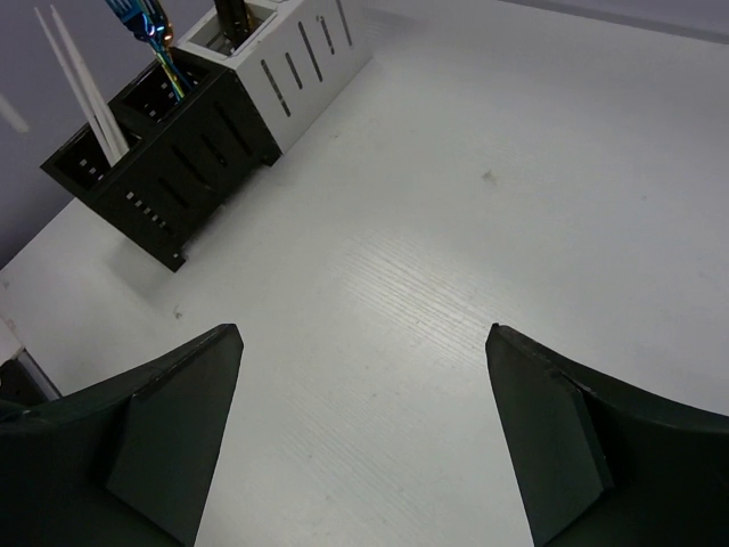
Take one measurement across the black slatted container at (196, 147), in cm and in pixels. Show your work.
Physical span ≈ 18.8 cm
Edge pixels: (107, 220), (237, 76)
Apparent span = sqrt((237 - 107)^2 + (220 - 76)^2) = 194 px
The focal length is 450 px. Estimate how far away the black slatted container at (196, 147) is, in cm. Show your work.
Distance from the camera = focal length * physical span / apparent span = 450 * 18.8 / 194 = 43.6 cm
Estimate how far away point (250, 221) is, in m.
0.510
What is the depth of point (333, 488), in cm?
35.7
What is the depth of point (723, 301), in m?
0.348
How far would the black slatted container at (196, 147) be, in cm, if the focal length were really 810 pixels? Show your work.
Distance from the camera = focal length * physical span / apparent span = 810 * 18.8 / 194 = 78.5 cm
